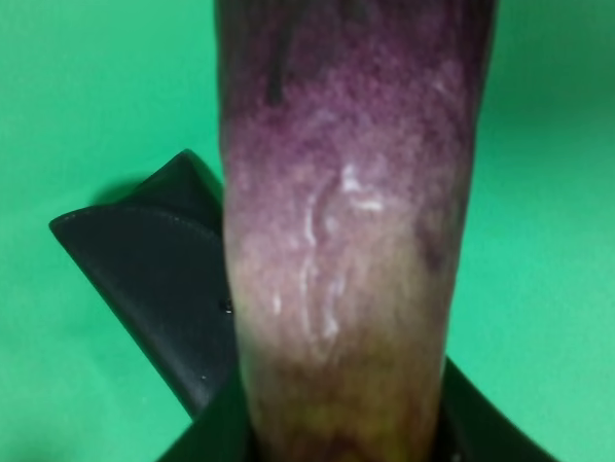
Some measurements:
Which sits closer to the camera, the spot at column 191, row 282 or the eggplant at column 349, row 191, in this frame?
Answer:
The eggplant at column 349, row 191
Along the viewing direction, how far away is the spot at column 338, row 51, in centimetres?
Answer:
6.4 centimetres
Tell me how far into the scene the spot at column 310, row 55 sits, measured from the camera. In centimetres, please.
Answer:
6.5 centimetres
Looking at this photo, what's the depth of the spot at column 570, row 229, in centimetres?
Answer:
18.8 centimetres
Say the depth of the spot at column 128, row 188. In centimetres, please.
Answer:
18.3 centimetres
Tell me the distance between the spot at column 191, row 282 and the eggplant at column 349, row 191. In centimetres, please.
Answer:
10.6 centimetres
